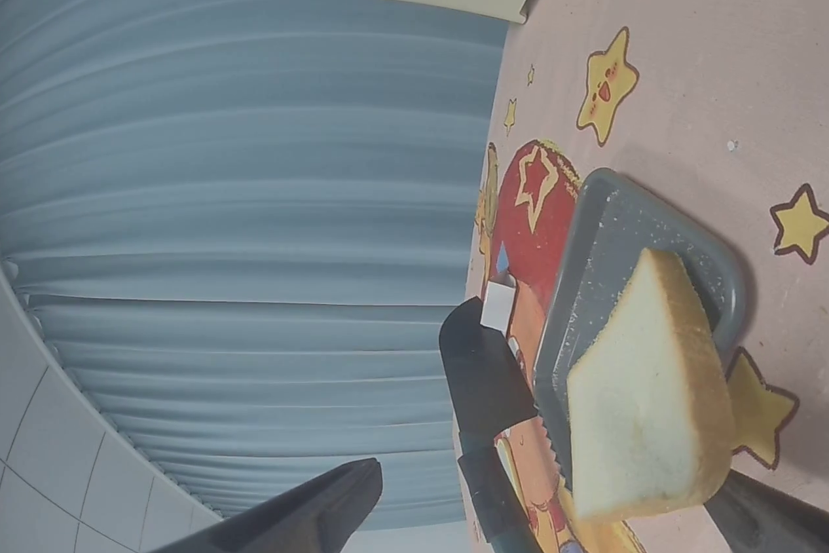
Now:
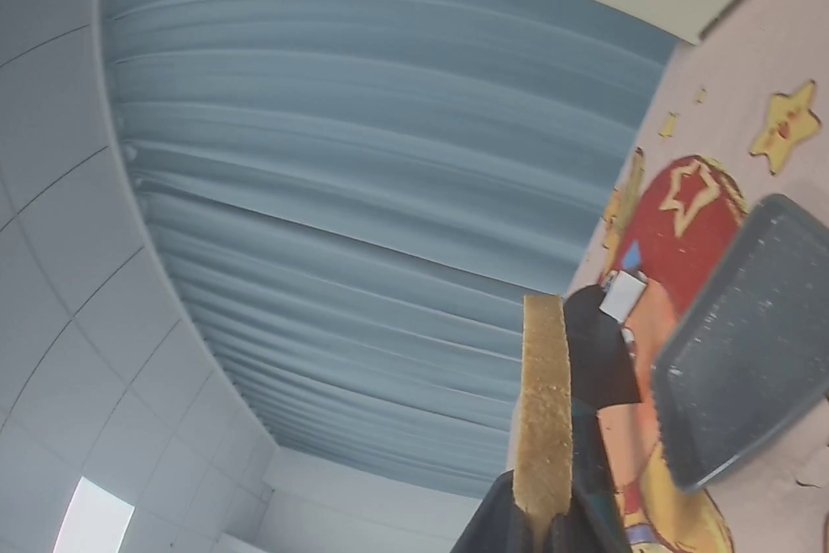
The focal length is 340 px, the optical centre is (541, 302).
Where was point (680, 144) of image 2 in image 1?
[521, 131]
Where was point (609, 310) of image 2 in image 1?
[490, 322]
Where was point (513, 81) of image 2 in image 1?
[365, 100]
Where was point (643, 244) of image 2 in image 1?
[508, 245]
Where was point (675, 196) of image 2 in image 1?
[524, 188]
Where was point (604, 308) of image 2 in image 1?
[484, 322]
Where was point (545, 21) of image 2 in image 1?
[387, 31]
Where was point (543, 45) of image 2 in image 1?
[389, 56]
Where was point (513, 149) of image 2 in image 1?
[381, 169]
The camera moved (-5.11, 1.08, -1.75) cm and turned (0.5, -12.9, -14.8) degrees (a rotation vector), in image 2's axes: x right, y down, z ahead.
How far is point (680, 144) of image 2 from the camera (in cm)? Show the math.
In image 1: (521, 131)
Lens distortion: too large to triangulate
Estimated depth: about 30.9 cm
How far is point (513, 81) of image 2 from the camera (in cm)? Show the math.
In image 1: (365, 100)
Lens distortion: too large to triangulate
Estimated depth: about 79.2 cm
